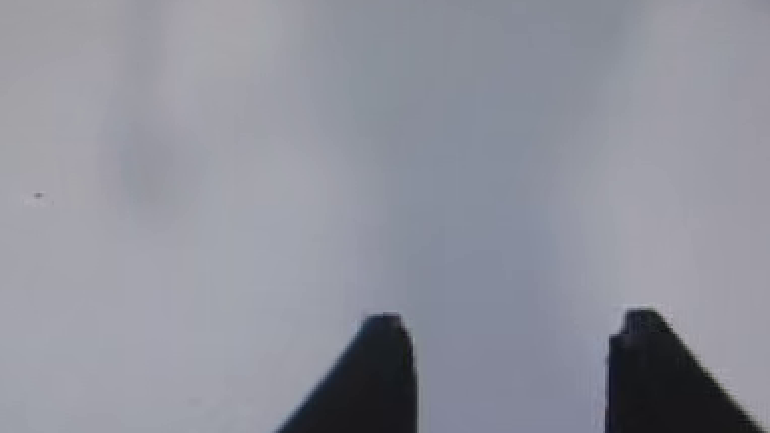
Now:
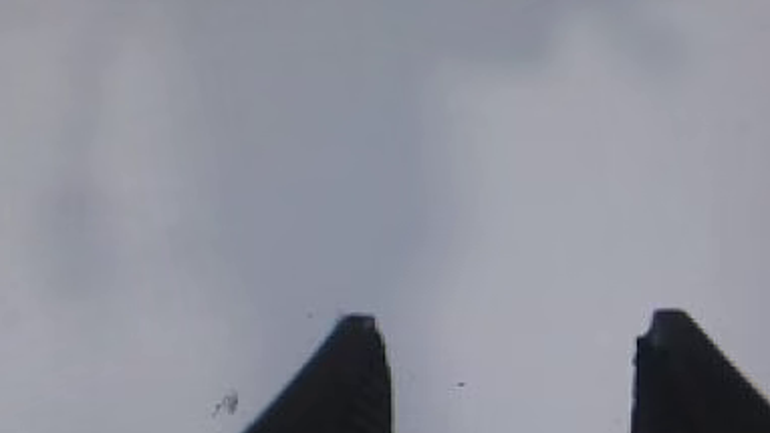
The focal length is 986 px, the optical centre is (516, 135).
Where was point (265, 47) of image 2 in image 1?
[602, 168]
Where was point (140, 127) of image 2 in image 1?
[443, 237]
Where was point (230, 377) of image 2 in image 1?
out of view
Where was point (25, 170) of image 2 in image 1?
[308, 263]
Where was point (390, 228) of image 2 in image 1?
hidden
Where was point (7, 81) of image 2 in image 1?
[301, 163]
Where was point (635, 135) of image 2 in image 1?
out of view
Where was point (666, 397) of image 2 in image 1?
on the gripper
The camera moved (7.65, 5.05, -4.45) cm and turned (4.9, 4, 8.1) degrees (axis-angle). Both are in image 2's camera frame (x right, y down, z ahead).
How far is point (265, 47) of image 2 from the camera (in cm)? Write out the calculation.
Same point in image 1: (602, 168)
Lens distortion: small
Corrected for the turn = (602, 168) rotated by (-4.9, -4, -8.1) degrees = (543, 245)
Shift in x = 543 - 265 = 278 px
Pixels from centre = 543 - 516 = 27 px
Depth = (focal length * move right - pixels from centre * move ahead) / shift = (986 * 7.65 - 27 * (-4.45)) / 278 = (7542.9 - (-120.15)) / 278 = 7663.05 / 278 = 27.6 cm
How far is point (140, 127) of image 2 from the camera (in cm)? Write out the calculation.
Same point in image 1: (443, 237)
Lens distortion: small
Corrected for the turn = (443, 237) rotated by (-4.9, -4, -8.1) degrees = (394, 338)
Shift in x = 394 - 140 = 254 px
Pixels from centre = 394 - 516 = -122 px
Depth = (focal length * move right - pixels from centre * move ahead) / shift = (986 * 7.65 - (-122) * (-4.45)) / 254 = (7542.9 - 542.9) / 254 = 7000 / 254 = 27.6 cm
